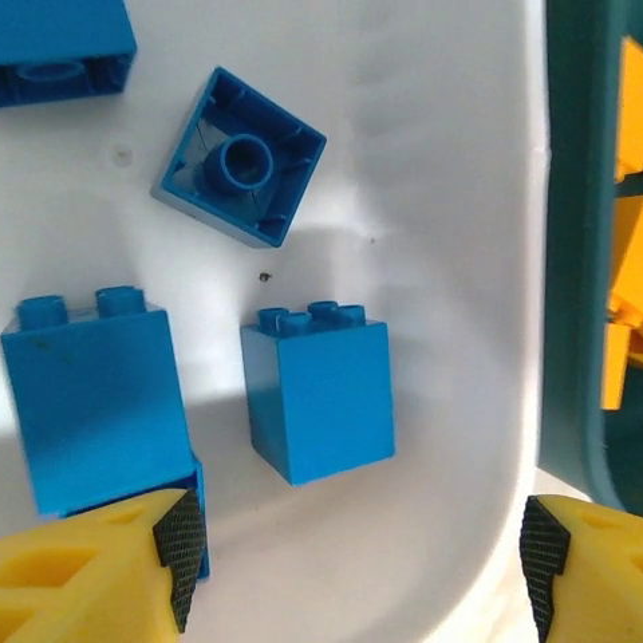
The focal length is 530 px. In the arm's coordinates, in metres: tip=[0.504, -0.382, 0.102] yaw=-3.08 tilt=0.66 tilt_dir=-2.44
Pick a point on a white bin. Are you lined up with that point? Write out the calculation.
White bin: at (468, 201)
Going straight down, the gripper lands at: (258, 443)
Gap right in the picture ~ 0.050 m
Gap up in the picture ~ 0.063 m
Picture right, in the arm's axes = (cos(yaw), sin(yaw)) = (cos(-3.08), sin(-3.08)) = (-0.998, -0.062)
Picture up, in the arm's axes = (-sin(yaw), cos(yaw)) = (0.062, -0.998)
Move = gap right * picture right + gap up * picture up = 0.050 * (-0.998, -0.062) + 0.063 * (0.062, -0.998) = (-0.046, -0.066) m
Goal = tip + move = (0.504, -0.382) + (-0.046, -0.066) = (0.458, -0.448) m
Length of the move = sqrt((-0.046)**2 + (-0.066)**2) = 0.080 m
Lined up (within 0.02 m)? 0.080 >= 0.02, so no
